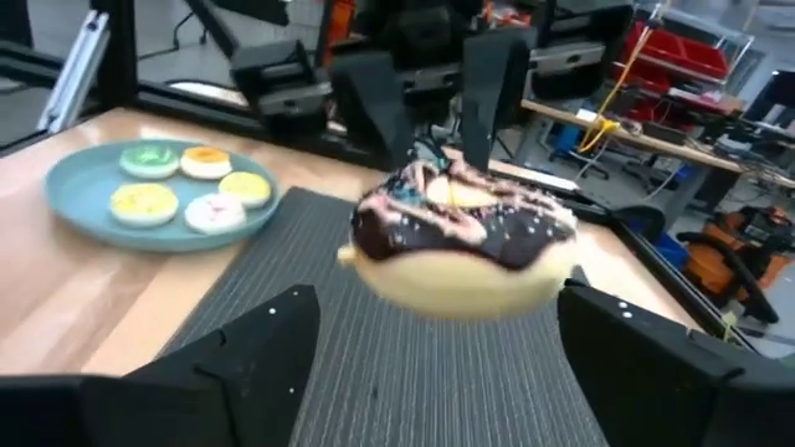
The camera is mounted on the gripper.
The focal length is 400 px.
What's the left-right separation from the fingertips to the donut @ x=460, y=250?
0.5 centimeters to the right
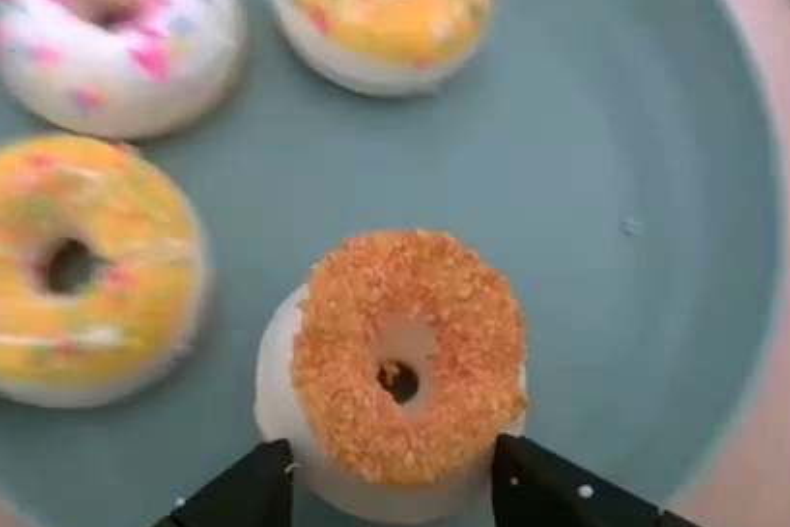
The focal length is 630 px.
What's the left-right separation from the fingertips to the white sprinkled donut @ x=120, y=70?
5.1 centimeters to the left
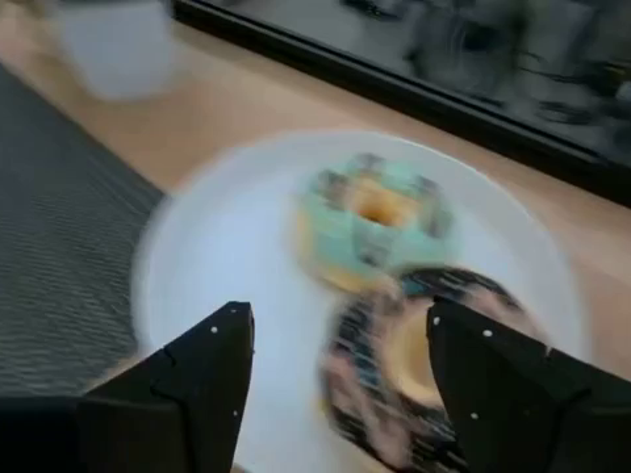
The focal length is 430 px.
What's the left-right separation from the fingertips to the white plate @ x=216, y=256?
5.1 centimeters to the left
